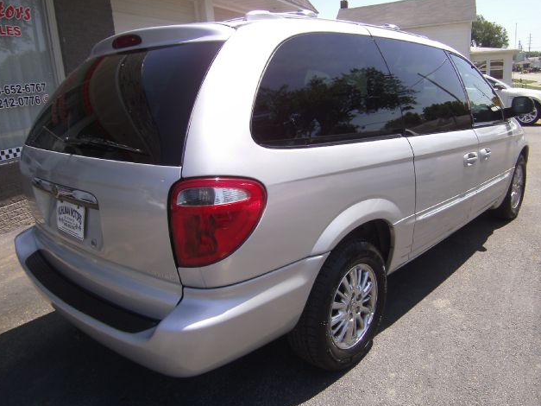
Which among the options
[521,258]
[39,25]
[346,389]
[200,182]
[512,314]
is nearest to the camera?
[200,182]

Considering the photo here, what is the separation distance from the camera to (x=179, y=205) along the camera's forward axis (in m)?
1.70

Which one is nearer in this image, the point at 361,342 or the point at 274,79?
the point at 274,79

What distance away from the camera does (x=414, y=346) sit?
2714 mm

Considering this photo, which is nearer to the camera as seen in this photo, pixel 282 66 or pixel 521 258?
pixel 282 66

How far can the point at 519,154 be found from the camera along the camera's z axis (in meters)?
4.70

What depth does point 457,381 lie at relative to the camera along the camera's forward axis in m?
2.39

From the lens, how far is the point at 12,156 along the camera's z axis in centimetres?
524

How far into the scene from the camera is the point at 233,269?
1754 mm

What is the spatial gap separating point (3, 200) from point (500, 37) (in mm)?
86410

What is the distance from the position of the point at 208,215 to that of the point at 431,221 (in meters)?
1.88

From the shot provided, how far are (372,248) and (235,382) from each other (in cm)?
108

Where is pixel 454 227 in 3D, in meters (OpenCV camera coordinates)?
(1.46, 0.20, 3.44)

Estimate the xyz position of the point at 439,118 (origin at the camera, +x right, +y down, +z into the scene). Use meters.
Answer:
(1.21, -0.60, 3.10)

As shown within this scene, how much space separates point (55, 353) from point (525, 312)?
3.21 metres

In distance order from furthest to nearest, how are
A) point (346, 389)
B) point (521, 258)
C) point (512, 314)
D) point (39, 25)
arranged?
1. point (39, 25)
2. point (521, 258)
3. point (512, 314)
4. point (346, 389)

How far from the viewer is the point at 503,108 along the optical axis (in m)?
4.30

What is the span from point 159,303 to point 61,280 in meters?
0.84

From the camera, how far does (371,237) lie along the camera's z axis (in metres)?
2.68

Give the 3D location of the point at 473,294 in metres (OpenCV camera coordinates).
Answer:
(1.57, 0.71, 3.35)

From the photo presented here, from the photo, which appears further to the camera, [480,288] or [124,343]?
[480,288]

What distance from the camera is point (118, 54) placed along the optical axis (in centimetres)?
231

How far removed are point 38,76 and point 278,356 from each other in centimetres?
485
